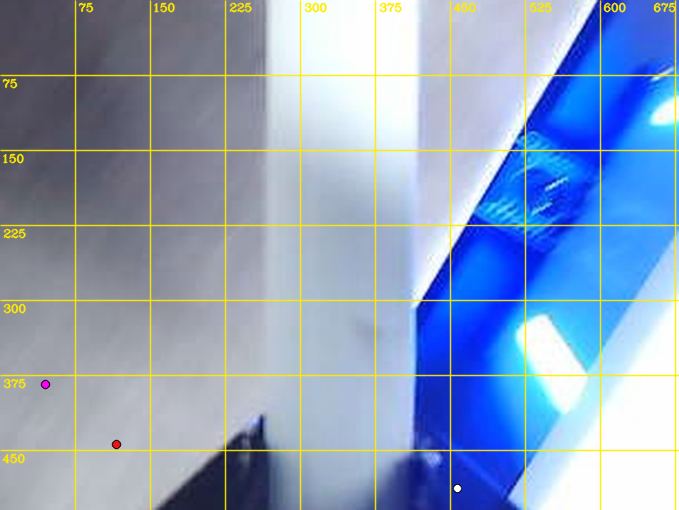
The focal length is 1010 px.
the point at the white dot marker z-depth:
0.11 m.
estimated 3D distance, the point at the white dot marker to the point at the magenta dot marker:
0.14 m.
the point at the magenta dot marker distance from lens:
0.22 m.
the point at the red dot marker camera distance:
0.22 m.
